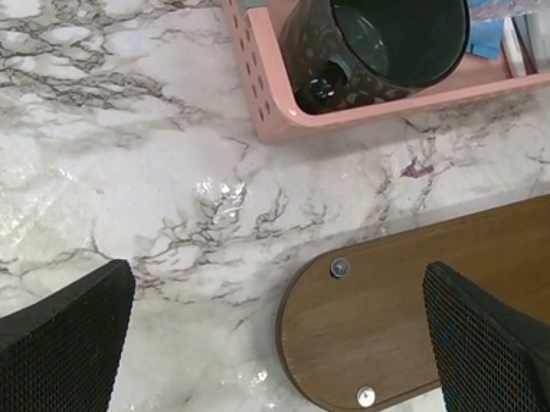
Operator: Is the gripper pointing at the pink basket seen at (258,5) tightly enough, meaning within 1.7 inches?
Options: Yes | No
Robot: Yes
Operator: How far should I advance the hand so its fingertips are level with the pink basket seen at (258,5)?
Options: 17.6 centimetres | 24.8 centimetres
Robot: 17.6 centimetres
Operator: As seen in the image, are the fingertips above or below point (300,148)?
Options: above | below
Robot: below
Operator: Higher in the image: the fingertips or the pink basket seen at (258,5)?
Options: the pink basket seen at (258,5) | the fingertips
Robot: the pink basket seen at (258,5)
